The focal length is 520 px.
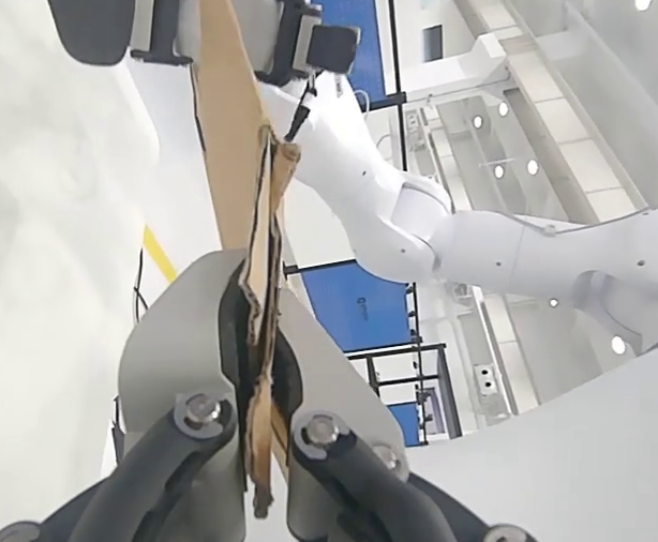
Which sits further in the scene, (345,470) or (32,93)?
(32,93)

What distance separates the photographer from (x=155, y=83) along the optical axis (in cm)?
239.0

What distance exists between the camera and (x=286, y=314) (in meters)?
0.116

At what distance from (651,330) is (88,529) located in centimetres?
58.4

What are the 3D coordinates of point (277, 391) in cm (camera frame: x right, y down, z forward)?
(-1.1, 2.5, 10.7)

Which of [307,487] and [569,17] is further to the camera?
[569,17]

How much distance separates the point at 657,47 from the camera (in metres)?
4.228

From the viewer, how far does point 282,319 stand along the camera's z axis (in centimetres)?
11.4

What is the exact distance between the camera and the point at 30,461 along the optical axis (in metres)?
0.311

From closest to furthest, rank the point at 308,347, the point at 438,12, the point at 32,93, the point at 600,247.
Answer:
the point at 308,347
the point at 32,93
the point at 600,247
the point at 438,12

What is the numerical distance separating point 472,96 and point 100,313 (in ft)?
19.889

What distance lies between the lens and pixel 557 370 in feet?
15.924

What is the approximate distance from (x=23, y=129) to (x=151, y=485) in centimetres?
38.0

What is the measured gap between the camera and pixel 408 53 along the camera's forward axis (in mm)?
6016

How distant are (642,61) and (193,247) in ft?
13.212

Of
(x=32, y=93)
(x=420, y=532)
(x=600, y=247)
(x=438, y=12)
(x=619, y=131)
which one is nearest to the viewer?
(x=420, y=532)

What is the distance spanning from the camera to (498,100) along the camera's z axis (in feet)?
18.965

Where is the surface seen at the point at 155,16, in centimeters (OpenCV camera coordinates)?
(-9.1, -13.4, 26.5)

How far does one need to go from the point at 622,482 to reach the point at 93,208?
489mm

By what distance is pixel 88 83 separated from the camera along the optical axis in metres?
0.485

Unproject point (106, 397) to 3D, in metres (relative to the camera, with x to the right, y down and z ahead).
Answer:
(-0.194, 0.111, 0.426)

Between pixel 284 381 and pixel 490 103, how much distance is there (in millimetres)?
6287

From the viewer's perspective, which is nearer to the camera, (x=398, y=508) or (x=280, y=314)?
(x=398, y=508)
